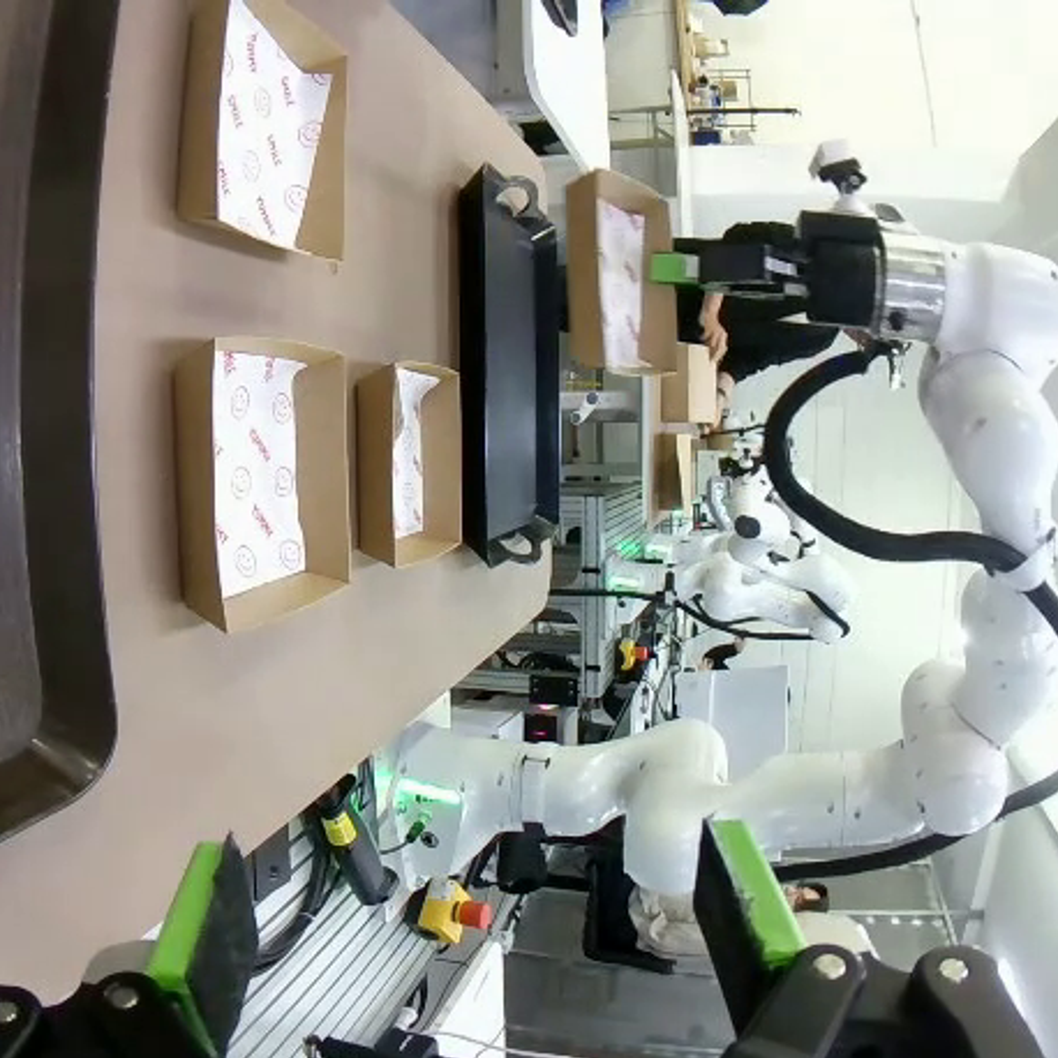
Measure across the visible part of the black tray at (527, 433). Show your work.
Real span ~ 41.7 cm
Edges: (508, 178), (513, 559)
Span in pixels = sqrt((513 - 508)**2 + (559 - 178)**2) = 381 px
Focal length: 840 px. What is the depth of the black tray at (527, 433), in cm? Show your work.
Distance from the camera = focal length * real span / span in pixels = 840 * 41.7 / 381 = 91.9 cm
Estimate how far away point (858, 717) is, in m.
4.365
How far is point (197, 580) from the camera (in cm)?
40.0
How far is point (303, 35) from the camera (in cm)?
43.0
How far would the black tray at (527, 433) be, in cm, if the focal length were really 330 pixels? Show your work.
Distance from the camera = focal length * real span / span in pixels = 330 * 41.7 / 381 = 36.1 cm
